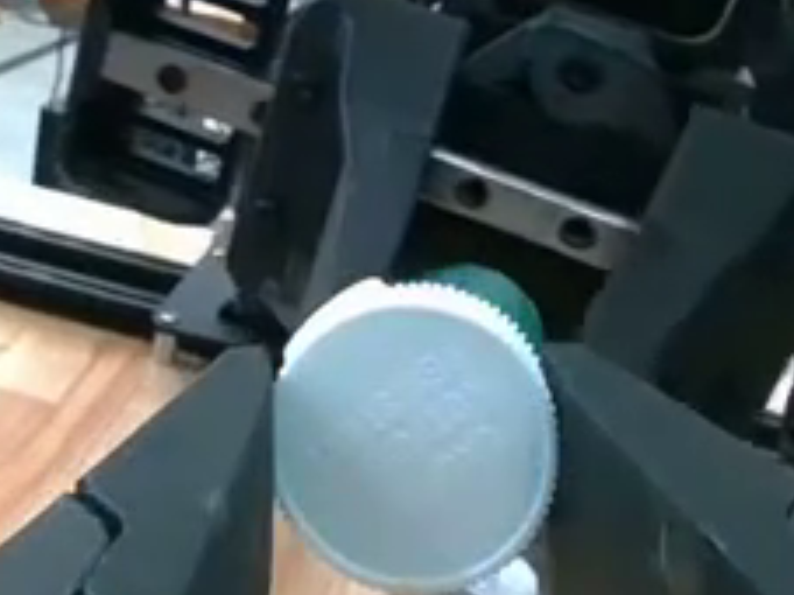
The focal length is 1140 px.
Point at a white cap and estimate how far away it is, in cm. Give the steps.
Position in the image: (410, 428)
Opposite edges: (416, 281), (416, 593)
Size in pixels = 593 - 281 = 312 px
Actual size ~ 2.6 cm
Distance = focal length * actual size / size in pixels = 1140 * 2.6 / 312 = 9.5 cm
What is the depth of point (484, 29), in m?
0.199
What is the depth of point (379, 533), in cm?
9.6
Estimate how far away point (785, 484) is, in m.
0.076
